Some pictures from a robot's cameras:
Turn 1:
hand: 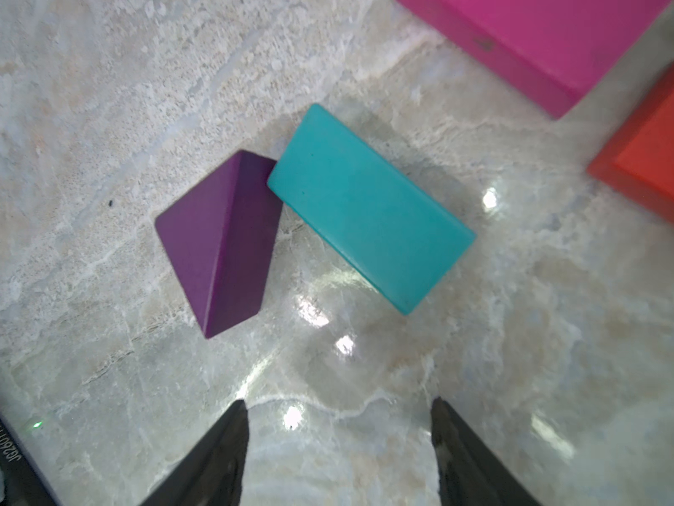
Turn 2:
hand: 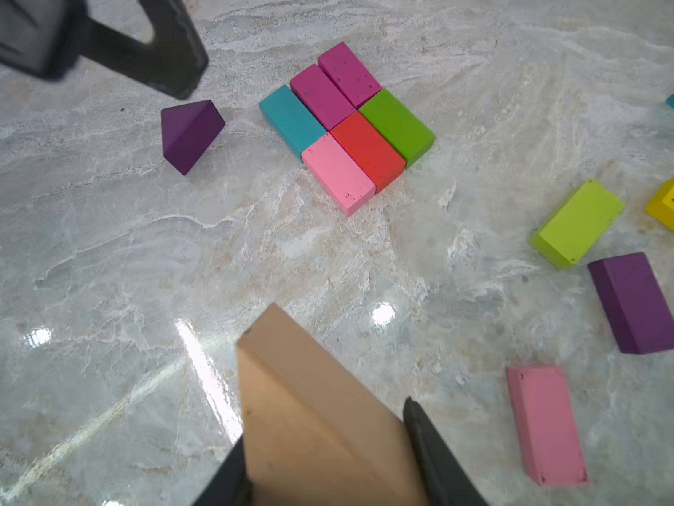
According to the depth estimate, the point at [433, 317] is 0.205 m from the camera.
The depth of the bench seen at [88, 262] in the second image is 0.237 m.
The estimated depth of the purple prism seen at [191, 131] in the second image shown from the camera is 0.233 m.
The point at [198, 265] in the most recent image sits 0.229 m from the camera.
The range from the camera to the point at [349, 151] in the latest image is 0.226 m.
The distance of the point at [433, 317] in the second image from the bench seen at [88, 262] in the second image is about 0.278 m.
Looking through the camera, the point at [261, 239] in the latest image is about 0.230 m away.
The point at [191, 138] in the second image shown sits 0.235 m from the camera.
